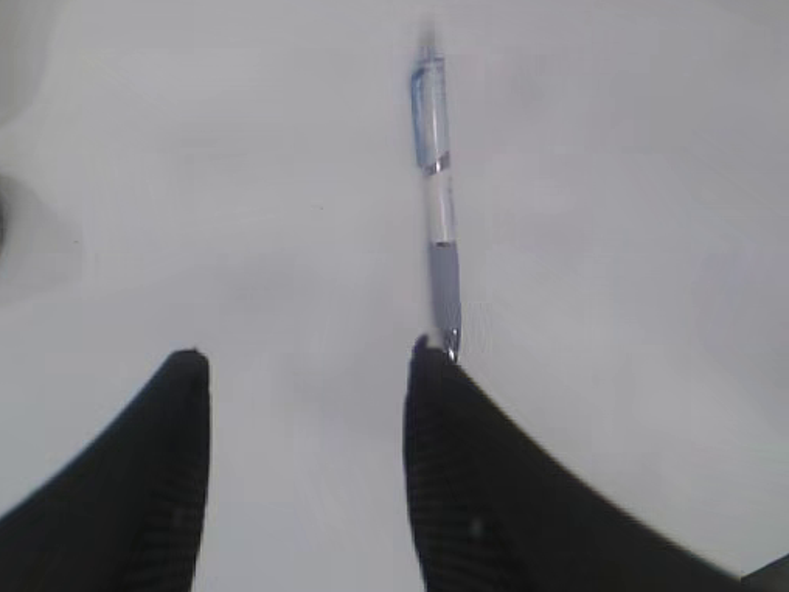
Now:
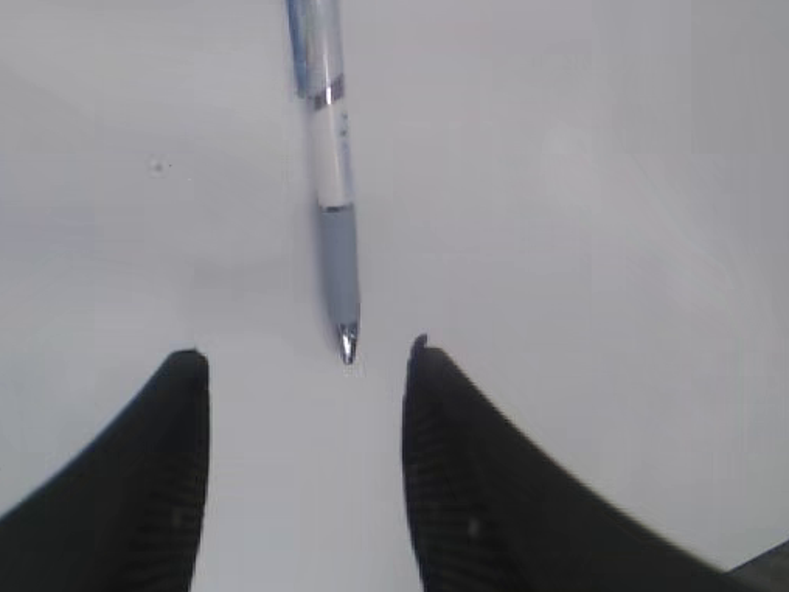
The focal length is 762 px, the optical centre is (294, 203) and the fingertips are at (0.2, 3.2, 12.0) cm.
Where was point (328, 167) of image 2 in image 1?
[437, 215]
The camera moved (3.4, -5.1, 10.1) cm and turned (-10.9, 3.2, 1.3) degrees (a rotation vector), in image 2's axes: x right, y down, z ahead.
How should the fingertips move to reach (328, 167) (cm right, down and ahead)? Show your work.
In image 1: (437, 215)
Lens distortion: small
With the camera's turn undone = (437, 215) rotated by (10.9, -3.2, -1.3) degrees = (394, 66)
Parallax in y = 66 - 167 = -101 px
Pixels from centre = 66 - 203 = -137 px
Depth = (focal length · move down - pixels from centre · move ahead) / parallax = (762 · (-5.1) - (-137) · 10.1) / (-101) = (-3886.2 - (-1383.7)) / (-101) = -2502.5 / (-101) = 24.8 cm
Right of the camera = (x - centre x) · depth / focal length = (328 - 294) · 24.8 / 762 = 1.1 cm
Down from the camera = (y - centre y) · depth / focal length = (167 - 203) · 24.8 / 762 = -1.2 cm
From the fingertips = (right, down, depth) - fingertips = (1.1, -1.2, 24.8) - (0.2, 3.2, 12.0) = (0.9, -4.4, 12.8) cm
Between the fingers? no
